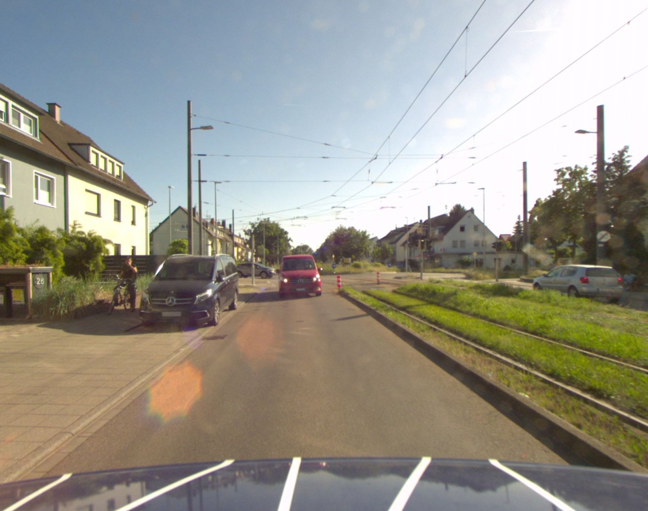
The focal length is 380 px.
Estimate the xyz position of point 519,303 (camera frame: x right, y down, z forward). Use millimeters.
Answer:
(6640, 1693, 13628)

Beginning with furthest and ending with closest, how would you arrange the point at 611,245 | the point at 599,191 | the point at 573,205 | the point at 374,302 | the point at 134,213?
the point at 573,205
the point at 134,213
the point at 611,245
the point at 599,191
the point at 374,302

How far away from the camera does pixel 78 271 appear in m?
17.0

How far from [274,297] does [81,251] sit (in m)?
9.29

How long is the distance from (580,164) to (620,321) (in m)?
47.9

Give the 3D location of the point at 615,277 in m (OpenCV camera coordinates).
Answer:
(10.26, 0.83, 14.39)

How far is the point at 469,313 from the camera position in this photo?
1099cm

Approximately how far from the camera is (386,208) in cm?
3064

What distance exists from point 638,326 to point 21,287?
16.0m

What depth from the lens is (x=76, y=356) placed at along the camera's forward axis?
6683mm

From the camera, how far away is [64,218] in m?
18.9

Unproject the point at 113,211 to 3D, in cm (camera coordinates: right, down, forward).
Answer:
(-1368, -278, 2380)

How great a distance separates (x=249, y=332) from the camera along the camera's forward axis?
9309 mm

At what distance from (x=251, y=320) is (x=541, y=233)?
59.4 m

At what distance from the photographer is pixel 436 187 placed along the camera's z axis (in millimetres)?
20960

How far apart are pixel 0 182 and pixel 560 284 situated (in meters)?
23.2

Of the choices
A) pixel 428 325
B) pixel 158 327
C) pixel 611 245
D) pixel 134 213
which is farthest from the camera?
pixel 134 213

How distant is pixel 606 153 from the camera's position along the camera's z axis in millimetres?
21841

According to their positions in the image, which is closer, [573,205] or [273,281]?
[273,281]

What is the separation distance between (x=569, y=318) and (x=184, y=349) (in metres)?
9.75

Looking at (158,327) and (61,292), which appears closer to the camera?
(158,327)

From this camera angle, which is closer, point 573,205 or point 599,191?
point 599,191

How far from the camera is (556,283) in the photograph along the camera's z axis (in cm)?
1645
